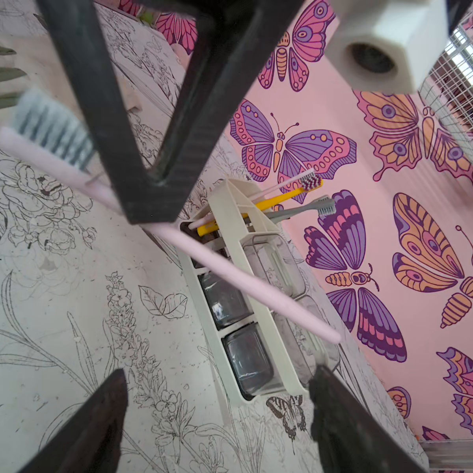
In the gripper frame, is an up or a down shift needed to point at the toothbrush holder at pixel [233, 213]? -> You'd move down.
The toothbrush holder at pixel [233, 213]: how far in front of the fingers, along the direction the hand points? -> Estimated 211 millimetres.
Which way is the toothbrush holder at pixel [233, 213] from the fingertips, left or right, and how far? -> Roughly 13 millimetres right.
